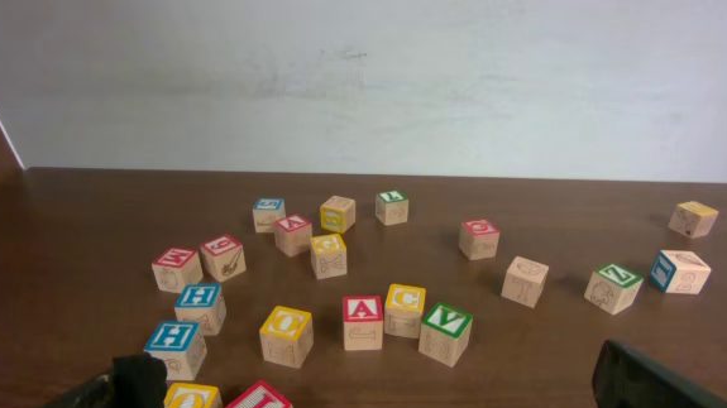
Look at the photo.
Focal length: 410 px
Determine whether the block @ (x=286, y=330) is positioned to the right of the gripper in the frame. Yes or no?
no
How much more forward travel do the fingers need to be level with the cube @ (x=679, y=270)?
about 9.8 inches
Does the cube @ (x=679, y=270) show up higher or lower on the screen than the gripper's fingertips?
higher
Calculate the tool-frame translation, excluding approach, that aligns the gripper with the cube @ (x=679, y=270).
right: 11.3 inches and down: 5.0 inches
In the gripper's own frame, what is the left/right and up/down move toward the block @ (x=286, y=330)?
left: 2.3 inches and down: 5.0 inches
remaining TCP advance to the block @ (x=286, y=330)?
about 6.5 inches
